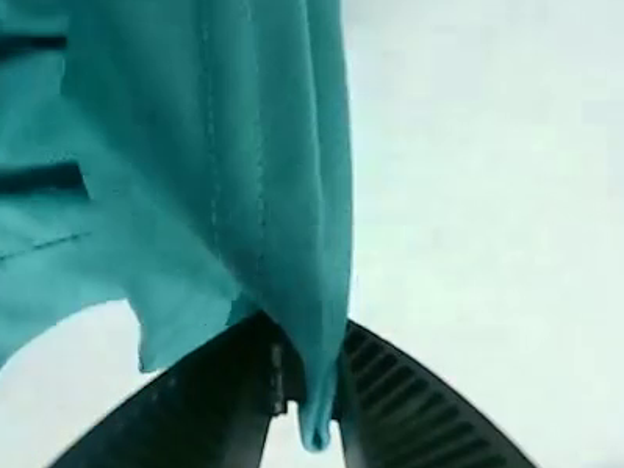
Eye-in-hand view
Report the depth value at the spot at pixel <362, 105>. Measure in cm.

Approximately 19.5 centimetres

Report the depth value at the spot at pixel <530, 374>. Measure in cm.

Approximately 23.2 centimetres

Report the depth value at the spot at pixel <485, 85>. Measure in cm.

Approximately 20.2 centimetres

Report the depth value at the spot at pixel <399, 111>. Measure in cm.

Approximately 19.8 centimetres

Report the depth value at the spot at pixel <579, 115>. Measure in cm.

Approximately 21.1 centimetres

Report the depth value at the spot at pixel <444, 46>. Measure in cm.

Approximately 19.6 centimetres

